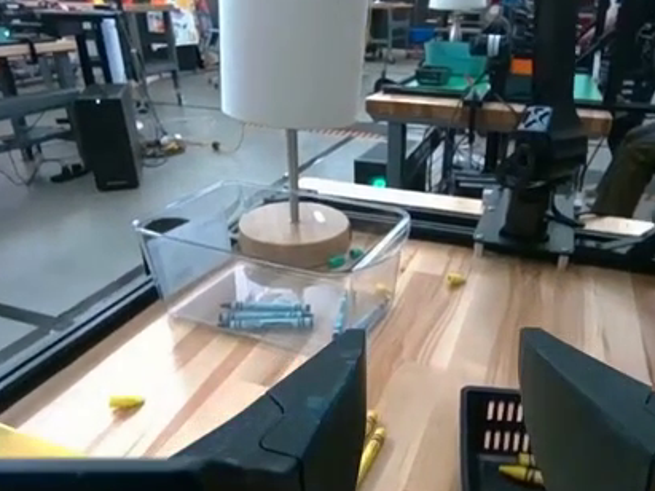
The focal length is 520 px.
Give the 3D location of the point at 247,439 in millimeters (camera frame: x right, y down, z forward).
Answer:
(-9, 23, 62)

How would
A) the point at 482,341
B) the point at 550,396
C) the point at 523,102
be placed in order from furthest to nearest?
the point at 523,102, the point at 482,341, the point at 550,396

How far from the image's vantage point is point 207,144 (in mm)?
4645

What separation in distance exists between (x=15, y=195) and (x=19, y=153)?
20.39 inches

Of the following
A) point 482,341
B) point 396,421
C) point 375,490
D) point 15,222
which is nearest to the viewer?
point 375,490

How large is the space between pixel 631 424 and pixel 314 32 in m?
0.535

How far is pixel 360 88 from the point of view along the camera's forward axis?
2.008 ft

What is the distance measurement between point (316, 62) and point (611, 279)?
0.429 m

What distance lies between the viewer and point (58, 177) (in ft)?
12.433

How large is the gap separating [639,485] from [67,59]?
14.108ft

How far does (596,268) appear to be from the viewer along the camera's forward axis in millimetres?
621

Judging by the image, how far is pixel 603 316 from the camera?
0.522m

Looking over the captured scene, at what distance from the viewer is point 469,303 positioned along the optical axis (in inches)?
21.99

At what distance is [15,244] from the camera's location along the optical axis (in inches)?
113.88

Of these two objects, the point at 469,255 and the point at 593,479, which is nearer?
the point at 593,479

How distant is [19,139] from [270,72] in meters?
3.737

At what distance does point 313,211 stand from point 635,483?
0.673 metres

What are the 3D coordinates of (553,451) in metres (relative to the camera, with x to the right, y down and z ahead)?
(0.038, 0.035, 0.081)

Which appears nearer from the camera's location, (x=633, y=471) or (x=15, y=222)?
(x=633, y=471)

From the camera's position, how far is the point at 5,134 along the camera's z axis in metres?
4.053

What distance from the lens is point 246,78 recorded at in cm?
56.4

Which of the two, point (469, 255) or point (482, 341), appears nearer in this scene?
point (482, 341)

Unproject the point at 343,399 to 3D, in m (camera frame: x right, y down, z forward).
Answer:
(0.003, 0.023, 0.076)
